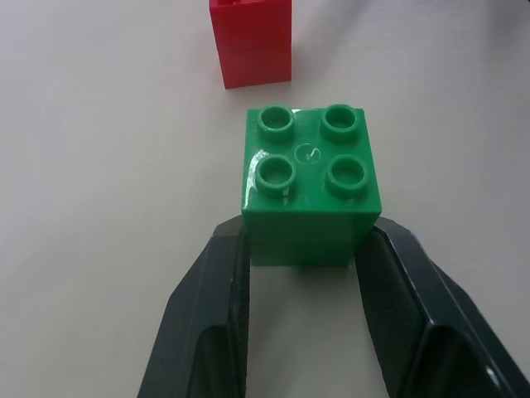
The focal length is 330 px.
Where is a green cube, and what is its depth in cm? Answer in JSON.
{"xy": [311, 202], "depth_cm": 7.5}
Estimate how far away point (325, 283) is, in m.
0.10
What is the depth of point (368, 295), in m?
0.09
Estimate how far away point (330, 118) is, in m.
0.09
